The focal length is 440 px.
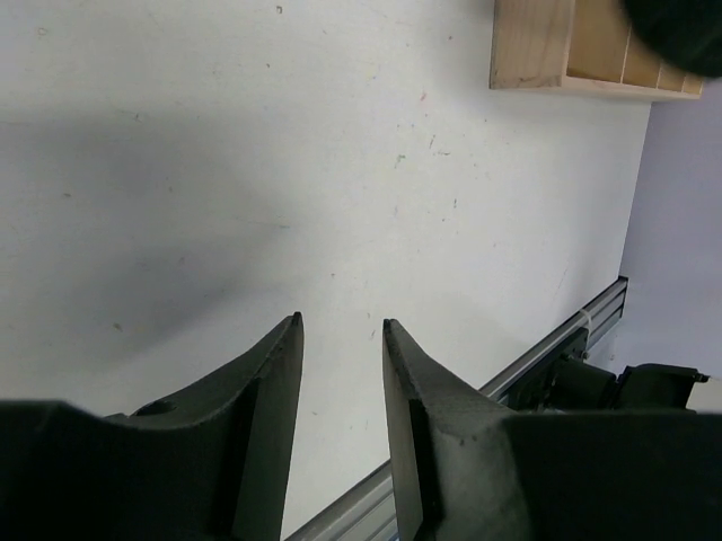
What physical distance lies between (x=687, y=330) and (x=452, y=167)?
1.962 ft

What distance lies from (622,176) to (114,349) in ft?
2.002

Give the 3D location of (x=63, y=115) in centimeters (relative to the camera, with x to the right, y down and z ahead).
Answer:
(-9.3, -5.0, 13.8)

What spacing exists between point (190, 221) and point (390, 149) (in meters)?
0.122

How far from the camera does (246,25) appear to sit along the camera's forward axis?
0.565 ft

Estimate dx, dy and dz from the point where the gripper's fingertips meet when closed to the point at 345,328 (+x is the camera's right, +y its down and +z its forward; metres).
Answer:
(-0.002, 0.014, 0.107)

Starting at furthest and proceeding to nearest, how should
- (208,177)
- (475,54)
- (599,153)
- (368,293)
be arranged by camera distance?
(599,153) > (475,54) > (368,293) > (208,177)

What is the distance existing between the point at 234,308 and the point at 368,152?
10.7 centimetres

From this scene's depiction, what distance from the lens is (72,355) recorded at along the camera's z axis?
0.156m

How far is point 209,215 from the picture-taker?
0.592 ft

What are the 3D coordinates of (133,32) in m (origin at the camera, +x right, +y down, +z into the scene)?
(-0.075, -0.081, 0.146)

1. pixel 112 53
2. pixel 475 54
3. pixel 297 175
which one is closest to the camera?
pixel 112 53

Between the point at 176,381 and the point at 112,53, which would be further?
the point at 176,381

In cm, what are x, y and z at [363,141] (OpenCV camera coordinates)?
(0.2, -6.9, 23.2)

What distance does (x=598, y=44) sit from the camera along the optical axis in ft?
1.135

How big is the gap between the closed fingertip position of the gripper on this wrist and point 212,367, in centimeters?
8.2

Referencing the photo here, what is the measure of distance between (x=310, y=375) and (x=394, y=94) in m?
0.161

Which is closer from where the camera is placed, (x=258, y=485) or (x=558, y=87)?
(x=258, y=485)

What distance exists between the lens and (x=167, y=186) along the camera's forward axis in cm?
16.6

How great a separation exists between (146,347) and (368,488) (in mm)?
205

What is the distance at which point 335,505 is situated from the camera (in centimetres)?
29.1

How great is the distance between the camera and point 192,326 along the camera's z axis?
18.7 cm

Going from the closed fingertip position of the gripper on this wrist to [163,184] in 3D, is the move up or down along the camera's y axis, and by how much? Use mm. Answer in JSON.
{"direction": "up", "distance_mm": 51}

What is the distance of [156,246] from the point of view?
0.552 ft

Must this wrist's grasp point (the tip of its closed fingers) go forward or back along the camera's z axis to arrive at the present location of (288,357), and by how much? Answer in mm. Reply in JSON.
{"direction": "back", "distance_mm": 31}

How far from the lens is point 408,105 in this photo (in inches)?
9.85

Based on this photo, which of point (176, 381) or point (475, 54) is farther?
point (475, 54)
